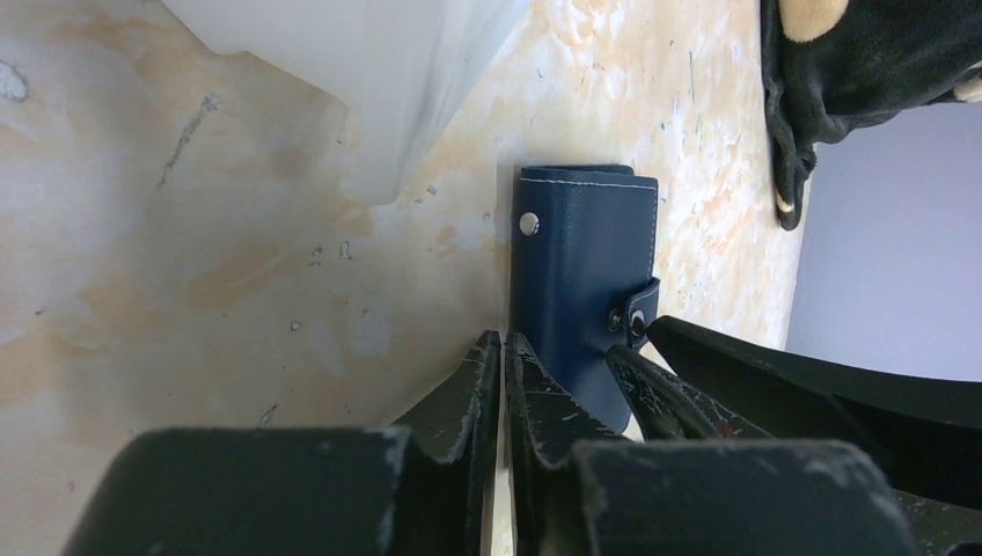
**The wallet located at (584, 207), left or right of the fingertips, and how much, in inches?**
Right by 1.0 inches

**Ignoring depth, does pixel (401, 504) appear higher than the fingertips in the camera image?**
No

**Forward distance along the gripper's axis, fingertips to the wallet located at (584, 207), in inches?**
1.3 inches

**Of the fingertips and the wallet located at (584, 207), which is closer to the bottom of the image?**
The fingertips

